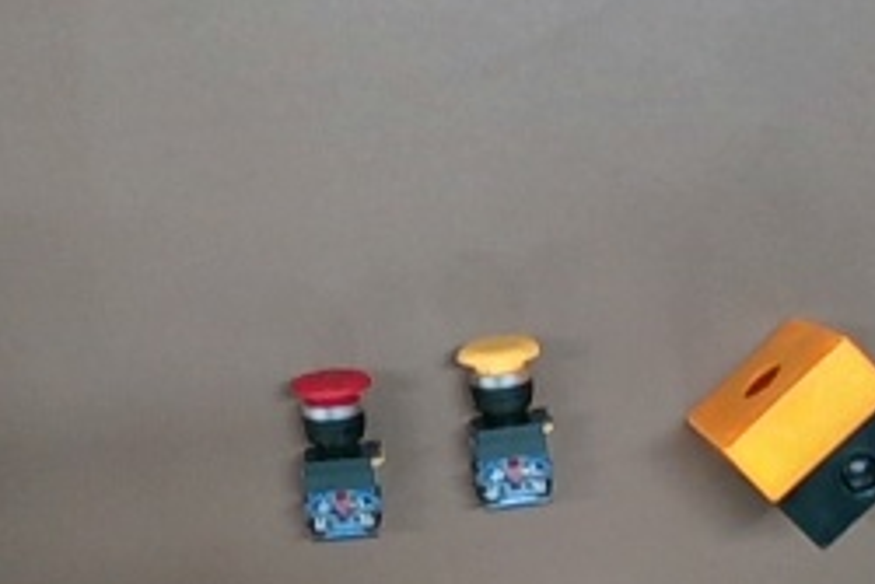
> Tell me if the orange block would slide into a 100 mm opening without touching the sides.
Yes.
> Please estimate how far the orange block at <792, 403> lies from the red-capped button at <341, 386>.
Approximately 199 mm.
